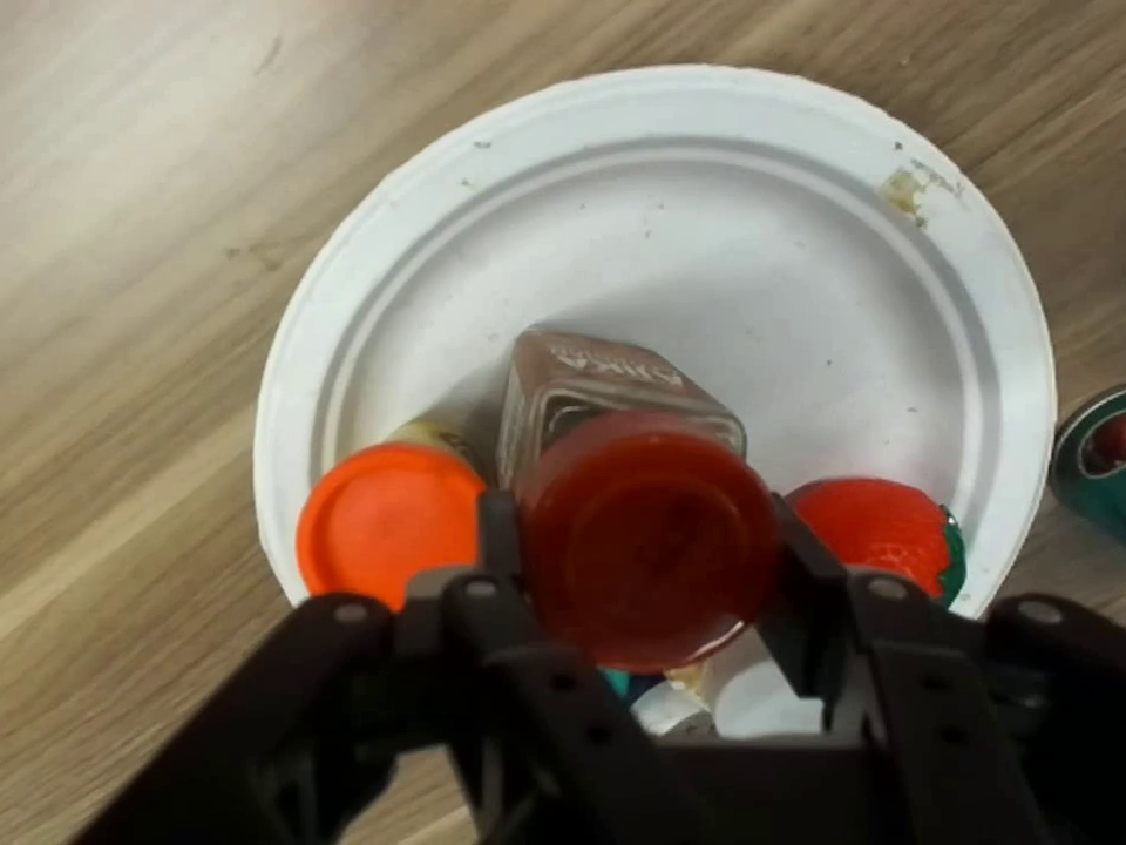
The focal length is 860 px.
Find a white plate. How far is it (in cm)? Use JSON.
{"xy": [703, 213], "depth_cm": 22.7}
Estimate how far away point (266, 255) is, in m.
0.238
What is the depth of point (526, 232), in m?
0.229
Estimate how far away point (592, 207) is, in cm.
22.6
